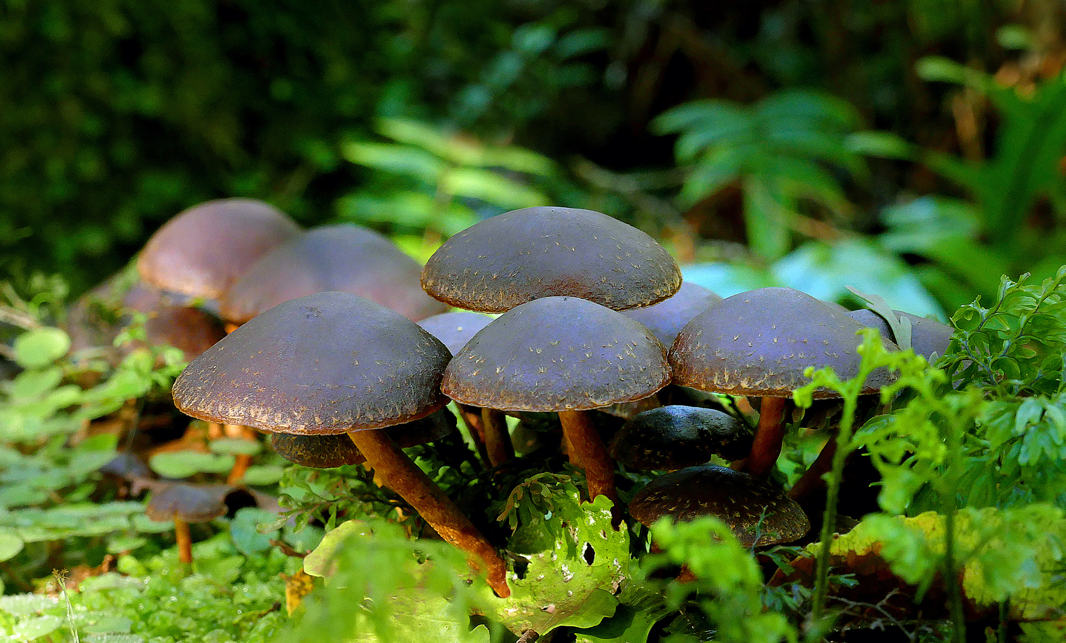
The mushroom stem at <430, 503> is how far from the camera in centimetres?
It's 18.9 cm away.
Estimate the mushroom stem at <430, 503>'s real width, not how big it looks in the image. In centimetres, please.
I'd say 0.6 cm.
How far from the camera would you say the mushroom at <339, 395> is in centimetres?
The depth is 16.3 cm.
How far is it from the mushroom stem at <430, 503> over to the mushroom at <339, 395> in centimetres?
Around 3.5 cm, point to point.
